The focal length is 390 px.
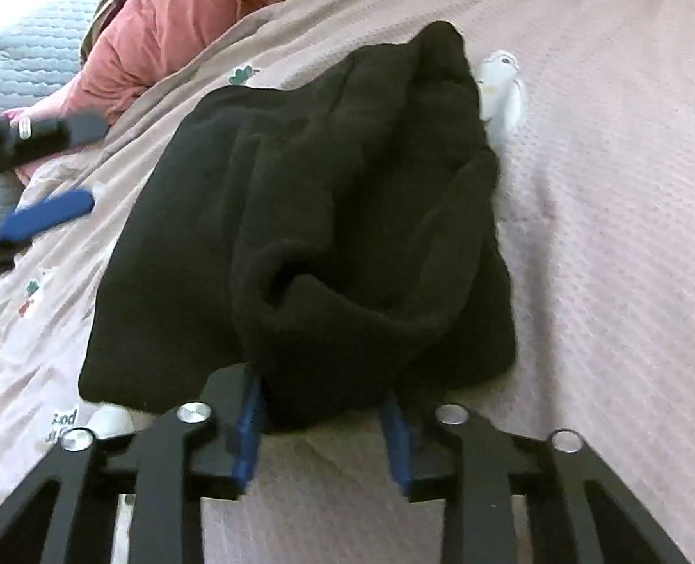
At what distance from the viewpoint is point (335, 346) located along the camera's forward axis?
0.305 feet

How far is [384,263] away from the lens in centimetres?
11.3

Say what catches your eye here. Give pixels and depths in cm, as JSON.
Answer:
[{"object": "black garment", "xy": [326, 219], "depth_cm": 10.9}, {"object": "bed", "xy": [646, 206], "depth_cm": 11.2}]

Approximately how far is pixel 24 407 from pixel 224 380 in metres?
0.338

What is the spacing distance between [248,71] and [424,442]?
451 mm

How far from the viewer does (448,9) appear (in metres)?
0.260

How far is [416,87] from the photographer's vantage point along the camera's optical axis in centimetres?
15.9

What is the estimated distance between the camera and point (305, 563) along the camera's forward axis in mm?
105

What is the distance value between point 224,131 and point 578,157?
17.3 cm

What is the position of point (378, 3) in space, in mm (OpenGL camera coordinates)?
(37, 286, -332)

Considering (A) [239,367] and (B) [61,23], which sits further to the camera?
(B) [61,23]

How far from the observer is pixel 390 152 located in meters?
0.138

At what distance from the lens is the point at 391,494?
11.0 centimetres

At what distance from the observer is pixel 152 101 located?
0.505m

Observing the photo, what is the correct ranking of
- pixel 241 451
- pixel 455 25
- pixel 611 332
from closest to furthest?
pixel 241 451 < pixel 611 332 < pixel 455 25

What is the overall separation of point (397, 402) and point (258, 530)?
0.261 feet

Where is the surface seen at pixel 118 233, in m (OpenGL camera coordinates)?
(-0.243, 0.047, -0.364)

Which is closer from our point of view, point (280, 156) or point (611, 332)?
point (611, 332)
